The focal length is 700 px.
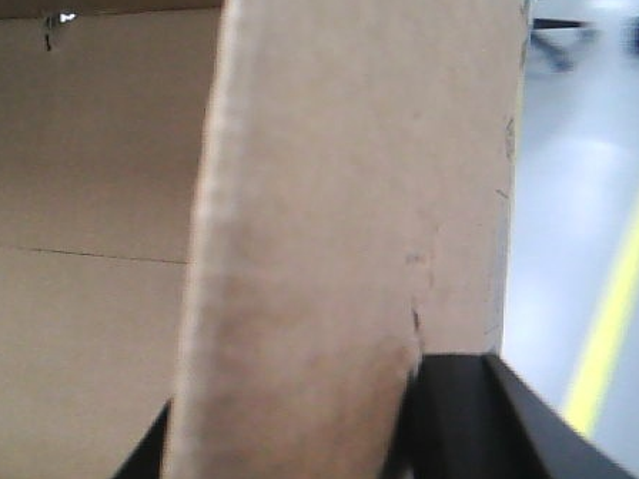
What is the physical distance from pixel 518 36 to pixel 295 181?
0.505ft

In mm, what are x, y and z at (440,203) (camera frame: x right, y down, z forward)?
(22, -7, 130)

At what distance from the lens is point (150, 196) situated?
0.361m

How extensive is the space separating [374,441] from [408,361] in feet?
0.058

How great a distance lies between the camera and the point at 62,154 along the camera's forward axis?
14.92 inches

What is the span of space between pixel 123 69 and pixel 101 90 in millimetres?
17

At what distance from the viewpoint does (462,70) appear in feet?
0.453

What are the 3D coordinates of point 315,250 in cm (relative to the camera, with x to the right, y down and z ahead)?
(0.0, 0.1, 8.0)

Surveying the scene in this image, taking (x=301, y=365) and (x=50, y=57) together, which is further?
(x=50, y=57)

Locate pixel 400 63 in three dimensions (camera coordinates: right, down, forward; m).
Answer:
(0.012, -0.026, 0.104)

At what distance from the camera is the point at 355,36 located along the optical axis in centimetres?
8.8

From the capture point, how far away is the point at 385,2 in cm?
9.6

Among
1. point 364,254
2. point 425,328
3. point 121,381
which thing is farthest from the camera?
point 121,381

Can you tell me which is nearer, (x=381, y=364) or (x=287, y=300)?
(x=287, y=300)

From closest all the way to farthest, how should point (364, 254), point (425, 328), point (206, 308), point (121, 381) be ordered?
point (206, 308) → point (364, 254) → point (425, 328) → point (121, 381)

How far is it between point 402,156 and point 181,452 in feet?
0.194

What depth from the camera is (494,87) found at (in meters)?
0.173

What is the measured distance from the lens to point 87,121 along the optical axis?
374 millimetres

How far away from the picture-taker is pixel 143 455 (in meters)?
0.082

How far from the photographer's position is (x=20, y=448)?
38.1 centimetres

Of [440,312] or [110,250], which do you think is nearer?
[440,312]

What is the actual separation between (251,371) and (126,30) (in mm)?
333
